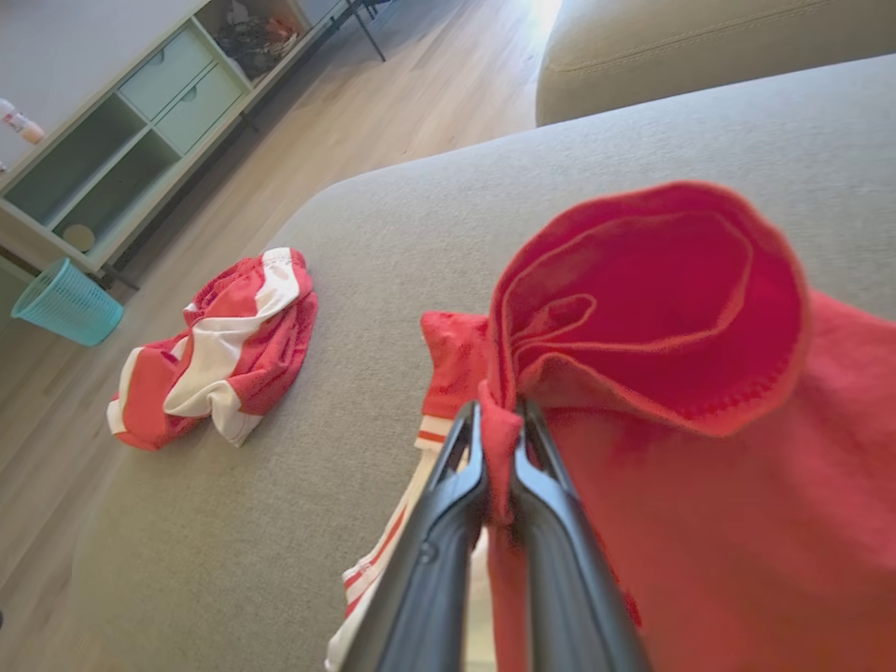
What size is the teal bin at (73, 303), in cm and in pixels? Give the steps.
True size ≈ 21.4 cm
Endpoints: (50, 331), (93, 281)
Size in the image = sqrt((93 - 50)^2 + (331 - 281)^2) = 66 px
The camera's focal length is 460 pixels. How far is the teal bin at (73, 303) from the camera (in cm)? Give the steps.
Depth = focal length * true size / size in the image = 460 * 21.4 / 66 = 149.2 cm
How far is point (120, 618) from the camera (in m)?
0.320
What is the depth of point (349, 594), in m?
0.222
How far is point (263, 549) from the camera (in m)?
0.267
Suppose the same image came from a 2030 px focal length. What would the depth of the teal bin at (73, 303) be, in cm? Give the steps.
Depth = focal length * true size / size in the image = 2030 * 21.4 / 66 = 658.2 cm
